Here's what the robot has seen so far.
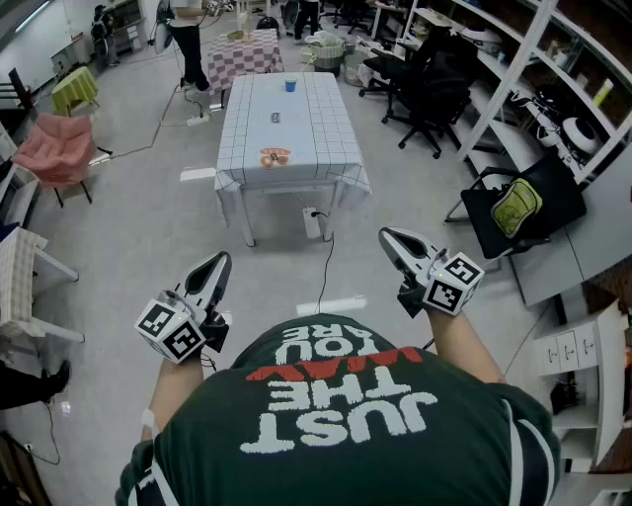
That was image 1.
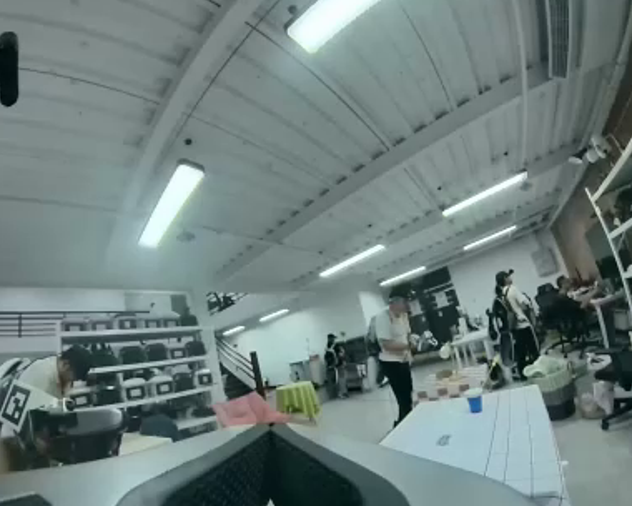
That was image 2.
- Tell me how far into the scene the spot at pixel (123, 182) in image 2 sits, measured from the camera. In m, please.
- Approximately 1.84 meters.
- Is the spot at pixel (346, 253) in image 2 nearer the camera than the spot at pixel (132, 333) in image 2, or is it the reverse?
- The spot at pixel (132, 333) in image 2.
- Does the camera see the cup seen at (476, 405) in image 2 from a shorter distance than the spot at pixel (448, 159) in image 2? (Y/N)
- Y.
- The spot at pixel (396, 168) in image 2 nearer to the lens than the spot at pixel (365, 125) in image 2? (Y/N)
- N.
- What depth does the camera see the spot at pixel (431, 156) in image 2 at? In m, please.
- Approximately 2.84 meters.
